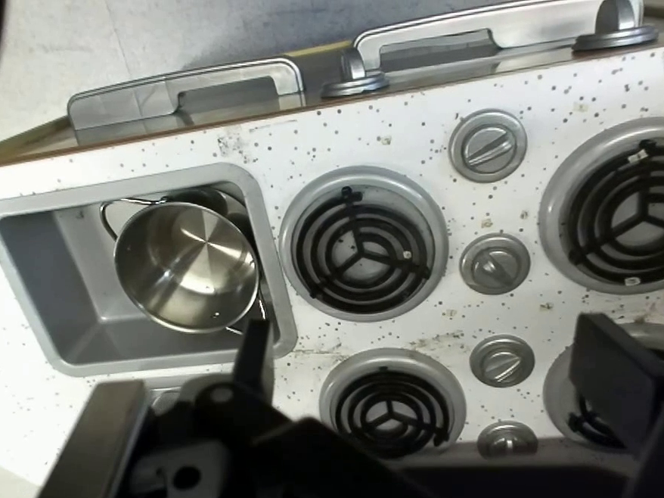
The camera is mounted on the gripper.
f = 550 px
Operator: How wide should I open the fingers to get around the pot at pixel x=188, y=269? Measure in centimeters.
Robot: 12.9
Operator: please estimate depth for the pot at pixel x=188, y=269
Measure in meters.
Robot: 0.498
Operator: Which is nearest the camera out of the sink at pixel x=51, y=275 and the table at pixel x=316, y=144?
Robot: table
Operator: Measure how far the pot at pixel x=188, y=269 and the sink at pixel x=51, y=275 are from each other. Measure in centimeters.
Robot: 13.8
